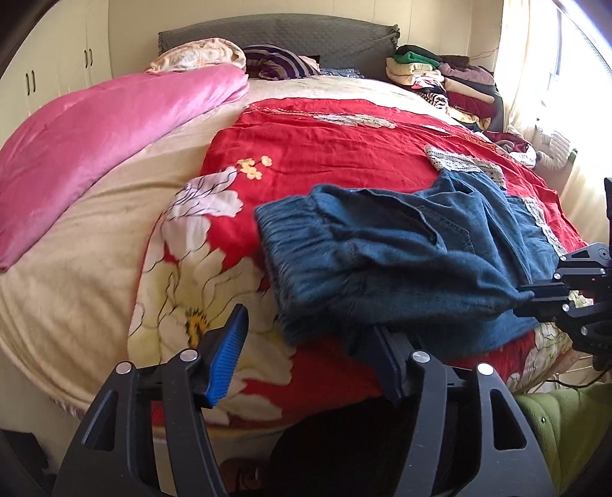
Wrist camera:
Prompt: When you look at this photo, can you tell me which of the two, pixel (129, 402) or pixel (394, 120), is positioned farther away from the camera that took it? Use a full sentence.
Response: Given pixel (129, 402) and pixel (394, 120), the farther one from the lens is pixel (394, 120).

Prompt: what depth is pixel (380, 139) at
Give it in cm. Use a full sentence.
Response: The distance between the lens and pixel (380, 139) is 38.3 centimetres.

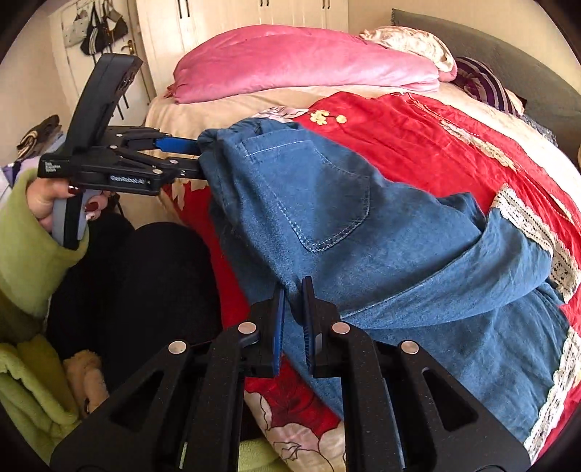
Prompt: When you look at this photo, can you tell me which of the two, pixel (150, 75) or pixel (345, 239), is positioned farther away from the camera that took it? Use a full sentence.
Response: Given pixel (150, 75) and pixel (345, 239), the farther one from the lens is pixel (150, 75).

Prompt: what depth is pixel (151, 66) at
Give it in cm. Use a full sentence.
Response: The distance between the lens and pixel (151, 66) is 125.7 centimetres.

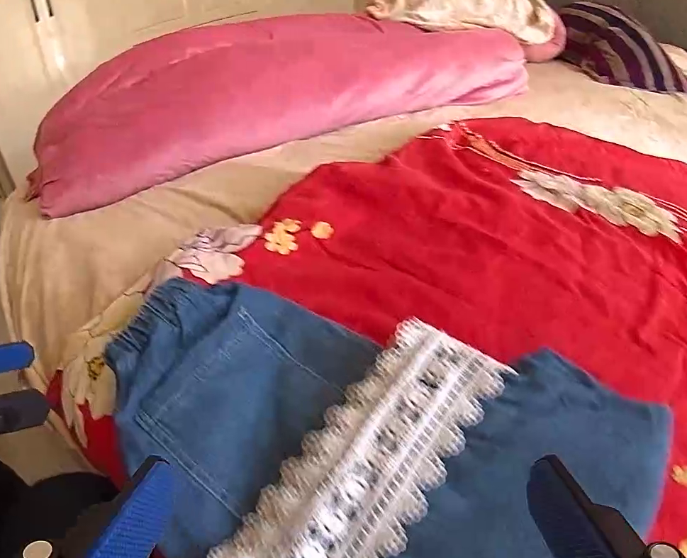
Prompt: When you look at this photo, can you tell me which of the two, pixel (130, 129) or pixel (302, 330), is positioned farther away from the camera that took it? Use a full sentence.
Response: Given pixel (130, 129) and pixel (302, 330), the farther one from the lens is pixel (130, 129).

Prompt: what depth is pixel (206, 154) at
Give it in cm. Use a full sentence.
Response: The distance between the lens and pixel (206, 154) is 66.9 centimetres.

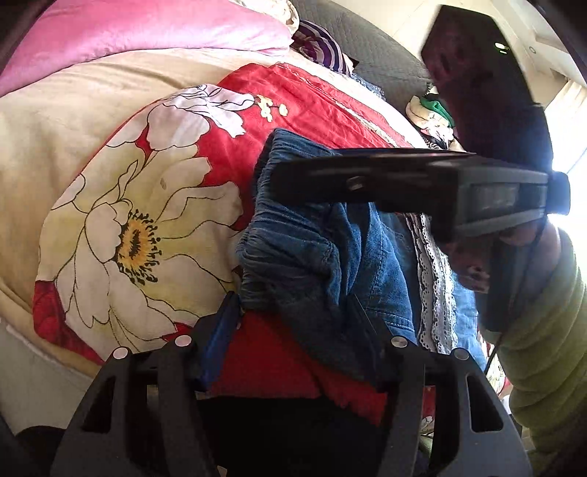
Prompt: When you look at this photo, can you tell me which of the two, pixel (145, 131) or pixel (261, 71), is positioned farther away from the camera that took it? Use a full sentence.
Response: Given pixel (145, 131) and pixel (261, 71), the farther one from the lens is pixel (261, 71).

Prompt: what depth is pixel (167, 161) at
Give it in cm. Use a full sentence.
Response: The distance between the lens and pixel (167, 161) is 11.6 centimetres.

